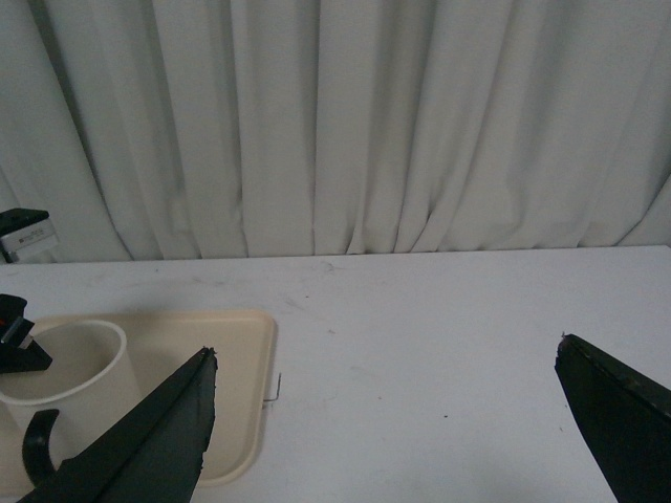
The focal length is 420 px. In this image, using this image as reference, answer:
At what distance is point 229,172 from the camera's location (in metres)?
0.546

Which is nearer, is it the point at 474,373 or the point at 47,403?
the point at 47,403

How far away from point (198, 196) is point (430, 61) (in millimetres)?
337

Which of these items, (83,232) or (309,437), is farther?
(83,232)

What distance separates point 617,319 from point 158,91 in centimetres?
62.0

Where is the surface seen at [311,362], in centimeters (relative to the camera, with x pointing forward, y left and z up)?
(45.7, 2.6, -11.6)

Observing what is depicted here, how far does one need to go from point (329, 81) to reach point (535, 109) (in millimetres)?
263

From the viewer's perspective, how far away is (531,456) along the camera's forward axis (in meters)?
0.359

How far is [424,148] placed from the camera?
0.527 meters

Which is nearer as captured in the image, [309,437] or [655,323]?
[309,437]

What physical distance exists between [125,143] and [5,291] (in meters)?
0.282

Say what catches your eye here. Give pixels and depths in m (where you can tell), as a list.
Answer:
- mug (63, 367)
- plate (236, 357): 0.462 m

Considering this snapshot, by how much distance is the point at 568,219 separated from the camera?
24.12 inches

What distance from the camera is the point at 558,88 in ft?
1.641

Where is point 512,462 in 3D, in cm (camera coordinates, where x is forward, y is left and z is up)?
(35.3, -15.0, -17.6)

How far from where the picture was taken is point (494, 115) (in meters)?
0.517

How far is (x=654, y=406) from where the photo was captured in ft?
0.237

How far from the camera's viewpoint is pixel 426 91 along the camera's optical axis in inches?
19.25
